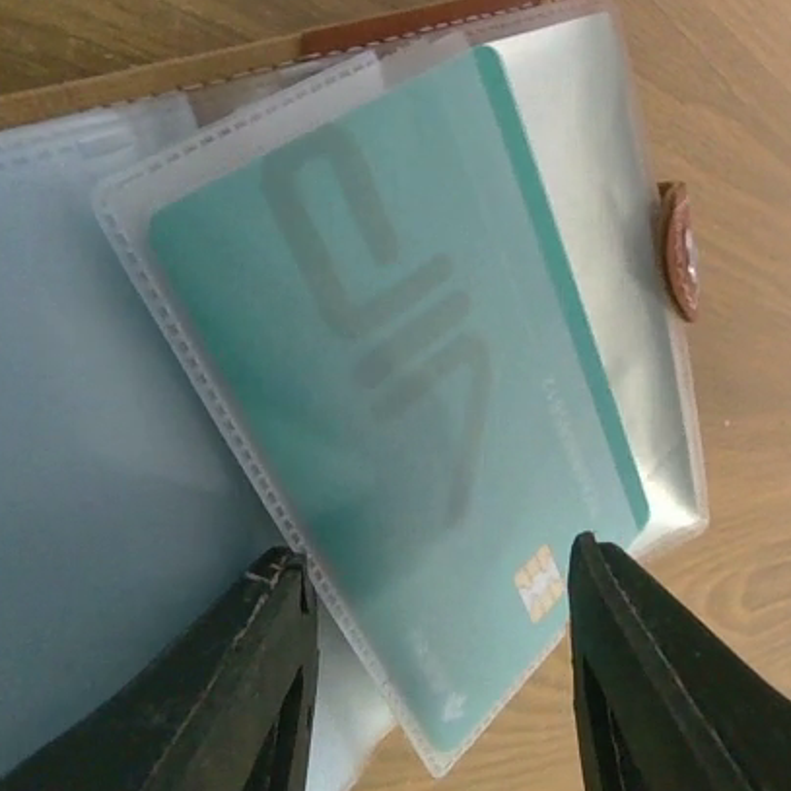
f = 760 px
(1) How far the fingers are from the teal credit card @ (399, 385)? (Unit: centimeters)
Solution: The gap is 3 centimeters.
